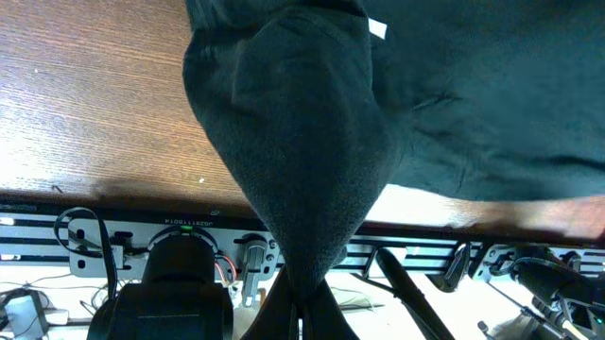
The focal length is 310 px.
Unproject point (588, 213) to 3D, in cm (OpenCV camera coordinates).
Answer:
(46.5, 7.1, 49.6)

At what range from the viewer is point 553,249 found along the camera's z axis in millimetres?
461

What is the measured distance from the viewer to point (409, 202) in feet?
1.28

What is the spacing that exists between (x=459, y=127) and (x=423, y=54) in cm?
10.0

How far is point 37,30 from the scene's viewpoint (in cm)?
22.6

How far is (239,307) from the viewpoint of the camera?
0.36 meters

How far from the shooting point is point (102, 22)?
23.4cm

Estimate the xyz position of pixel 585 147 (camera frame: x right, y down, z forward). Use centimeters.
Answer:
(37.2, -3.0, 40.1)

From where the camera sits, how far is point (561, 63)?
1.130 feet

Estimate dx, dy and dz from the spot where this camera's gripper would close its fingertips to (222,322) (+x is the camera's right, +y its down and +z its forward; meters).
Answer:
(-0.053, 0.069, 0.110)

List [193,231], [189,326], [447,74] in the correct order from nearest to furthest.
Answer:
[189,326], [193,231], [447,74]

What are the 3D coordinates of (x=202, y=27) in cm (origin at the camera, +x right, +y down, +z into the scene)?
(-8.3, -11.8, 25.1)

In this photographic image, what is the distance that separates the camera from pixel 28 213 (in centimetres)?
26.5

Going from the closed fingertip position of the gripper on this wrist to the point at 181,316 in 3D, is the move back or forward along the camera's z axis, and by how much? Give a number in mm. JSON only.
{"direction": "forward", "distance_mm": 97}

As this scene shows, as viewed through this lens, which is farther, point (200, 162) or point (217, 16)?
point (200, 162)

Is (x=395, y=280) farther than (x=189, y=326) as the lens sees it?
Yes

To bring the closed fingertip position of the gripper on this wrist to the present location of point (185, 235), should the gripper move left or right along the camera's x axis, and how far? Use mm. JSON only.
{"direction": "left", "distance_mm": 108}

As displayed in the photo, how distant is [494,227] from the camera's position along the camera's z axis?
0.45 metres

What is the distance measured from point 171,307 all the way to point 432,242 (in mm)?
331

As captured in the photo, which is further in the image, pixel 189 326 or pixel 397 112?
pixel 397 112

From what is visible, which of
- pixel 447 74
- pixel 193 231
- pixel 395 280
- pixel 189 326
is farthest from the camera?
pixel 395 280

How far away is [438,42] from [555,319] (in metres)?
0.45

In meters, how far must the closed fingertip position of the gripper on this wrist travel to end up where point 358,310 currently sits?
0.39

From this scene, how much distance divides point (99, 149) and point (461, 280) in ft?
1.53

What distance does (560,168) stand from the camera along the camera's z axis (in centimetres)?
41.1

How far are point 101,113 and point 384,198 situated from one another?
0.31 m

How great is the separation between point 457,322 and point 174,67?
574 millimetres
